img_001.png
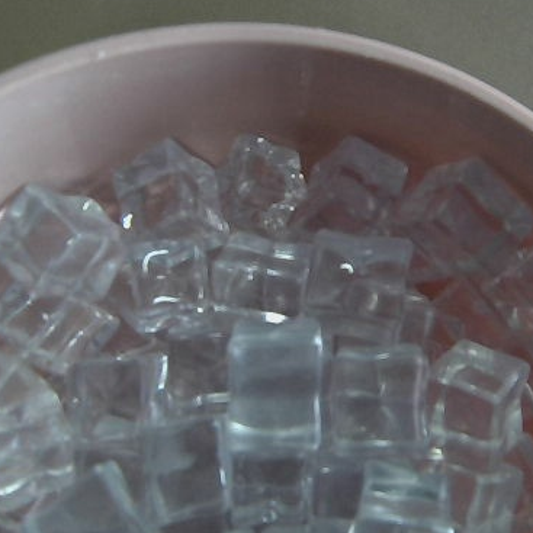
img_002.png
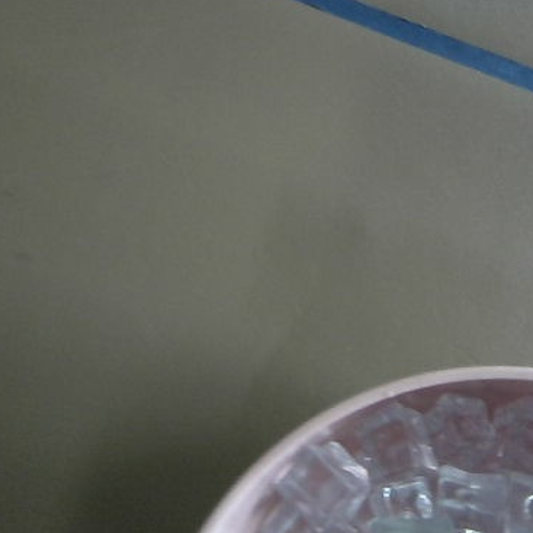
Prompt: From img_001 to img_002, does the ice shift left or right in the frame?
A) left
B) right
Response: B

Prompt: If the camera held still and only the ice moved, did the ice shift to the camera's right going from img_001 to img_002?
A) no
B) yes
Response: B

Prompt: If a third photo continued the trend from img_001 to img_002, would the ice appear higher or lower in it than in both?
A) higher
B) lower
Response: B

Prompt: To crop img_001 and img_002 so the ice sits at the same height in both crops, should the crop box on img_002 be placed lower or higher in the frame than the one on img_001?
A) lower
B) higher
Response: A

